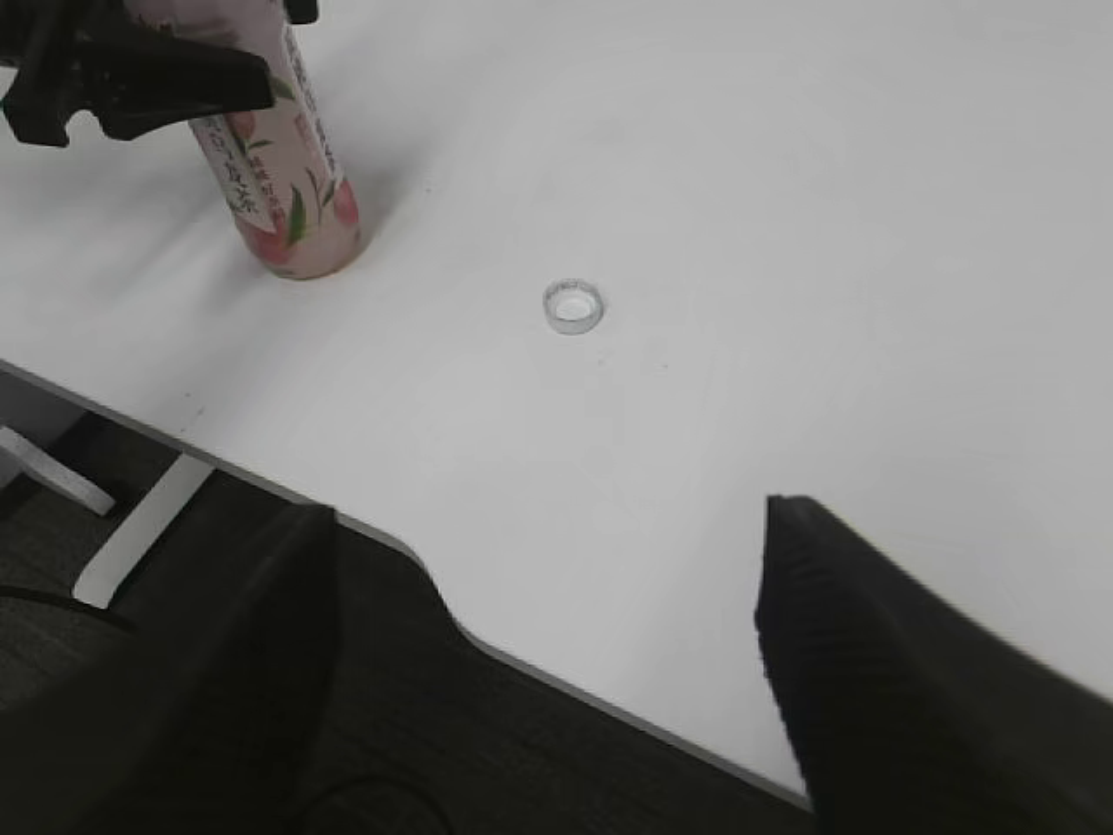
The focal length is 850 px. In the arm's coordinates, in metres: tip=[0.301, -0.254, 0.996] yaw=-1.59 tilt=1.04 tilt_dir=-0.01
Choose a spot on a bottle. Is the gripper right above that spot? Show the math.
Bottle: pixel (263, 157)
Where the gripper would land: (554, 822)
Gap right in the image: about -0.129 m
Gap up in the image: about 0.266 m
Image right, in the arm's axes = (cos(yaw), sin(yaw)) = (cos(-1.59), sin(-1.59)) = (-0.019, -1.000)
Image up, in the arm's axes = (-sin(yaw), cos(yaw)) = (1.000, -0.019)
Move = gap right * image right + gap up * image up = -0.129 * (-0.019, -1.000) + 0.266 * (1.000, -0.019) = (0.268, 0.124) m
New position = tip + move = (0.301, -0.254) + (0.268, 0.124) = (0.569, -0.130) m
Distance to move = sqrt(0.268^2 + 0.124^2) = 0.295 m
Lined up (within 0.02 m)? 0.295 >= 0.02, so no
